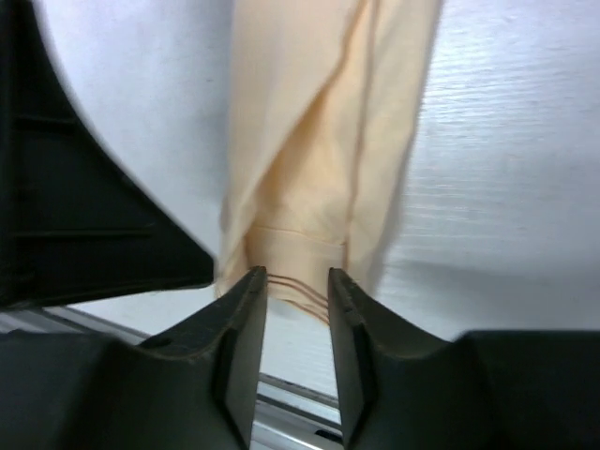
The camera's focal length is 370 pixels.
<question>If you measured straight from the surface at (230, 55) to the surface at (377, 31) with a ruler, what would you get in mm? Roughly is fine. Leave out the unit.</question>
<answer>92</answer>
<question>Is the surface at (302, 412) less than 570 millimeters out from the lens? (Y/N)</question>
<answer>Y</answer>
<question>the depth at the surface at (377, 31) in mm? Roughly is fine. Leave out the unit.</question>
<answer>155</answer>
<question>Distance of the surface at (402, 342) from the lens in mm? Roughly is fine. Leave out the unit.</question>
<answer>74</answer>
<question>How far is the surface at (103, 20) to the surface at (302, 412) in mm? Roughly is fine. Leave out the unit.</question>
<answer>300</answer>
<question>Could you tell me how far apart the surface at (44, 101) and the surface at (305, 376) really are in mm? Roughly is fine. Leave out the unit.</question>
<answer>190</answer>
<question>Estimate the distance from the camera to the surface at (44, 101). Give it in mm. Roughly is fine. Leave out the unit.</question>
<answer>120</answer>
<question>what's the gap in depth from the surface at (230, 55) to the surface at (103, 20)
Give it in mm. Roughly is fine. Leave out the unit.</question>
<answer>48</answer>
